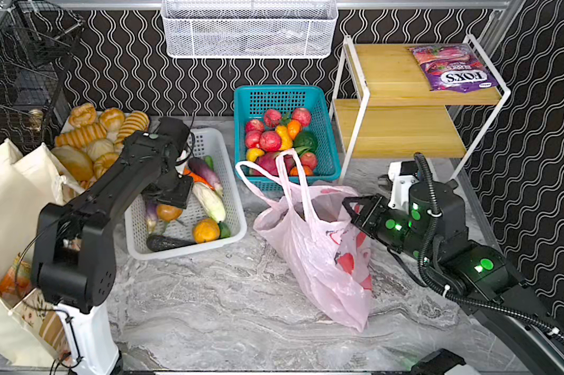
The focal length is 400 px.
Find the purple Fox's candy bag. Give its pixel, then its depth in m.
(456, 66), 0.822 m
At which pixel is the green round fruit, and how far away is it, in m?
(305, 140), 1.095 m
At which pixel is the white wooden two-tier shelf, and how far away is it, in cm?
(392, 100), 80.5 cm
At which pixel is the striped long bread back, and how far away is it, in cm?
(78, 137), 113.2 cm
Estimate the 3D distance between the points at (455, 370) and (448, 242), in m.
0.272
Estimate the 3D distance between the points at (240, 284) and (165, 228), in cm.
22.7
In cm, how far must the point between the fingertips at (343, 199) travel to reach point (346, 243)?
10.3
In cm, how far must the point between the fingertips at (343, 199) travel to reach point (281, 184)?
12.3
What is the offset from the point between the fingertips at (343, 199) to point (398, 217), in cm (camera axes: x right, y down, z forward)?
5.4, 1.7, -11.6
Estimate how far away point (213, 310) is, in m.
0.867
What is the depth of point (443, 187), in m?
0.550
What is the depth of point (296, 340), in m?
0.831
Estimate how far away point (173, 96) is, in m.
1.212
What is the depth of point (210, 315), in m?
0.861
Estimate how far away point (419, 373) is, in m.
0.685
